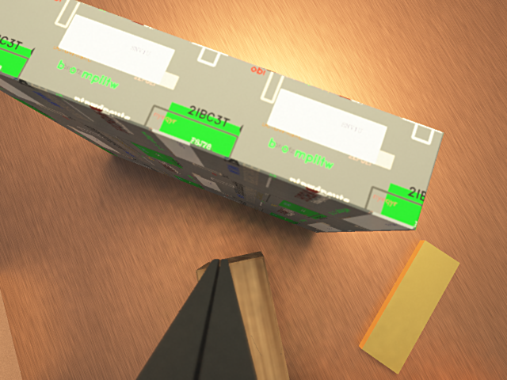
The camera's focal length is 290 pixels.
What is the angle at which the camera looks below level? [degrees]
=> about 81 deg
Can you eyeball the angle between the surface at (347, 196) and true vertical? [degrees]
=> about 89 deg
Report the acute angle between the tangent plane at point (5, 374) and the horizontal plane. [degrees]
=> about 90 deg
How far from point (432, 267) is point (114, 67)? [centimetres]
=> about 25.6cm
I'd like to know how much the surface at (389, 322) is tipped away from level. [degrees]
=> about 0 deg
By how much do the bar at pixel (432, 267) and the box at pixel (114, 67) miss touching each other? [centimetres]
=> about 7.6cm
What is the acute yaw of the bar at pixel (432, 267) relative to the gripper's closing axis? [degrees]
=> about 54 deg
